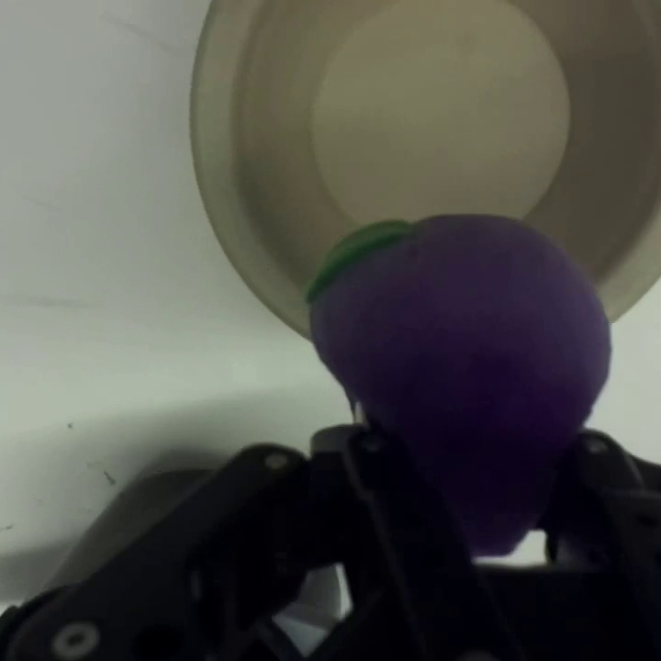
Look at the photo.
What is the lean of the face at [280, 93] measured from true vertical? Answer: 31 degrees
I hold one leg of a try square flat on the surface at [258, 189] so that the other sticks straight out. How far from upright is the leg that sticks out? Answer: 58 degrees
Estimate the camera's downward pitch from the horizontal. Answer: 73 degrees
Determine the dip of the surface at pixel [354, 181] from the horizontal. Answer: 1 degree
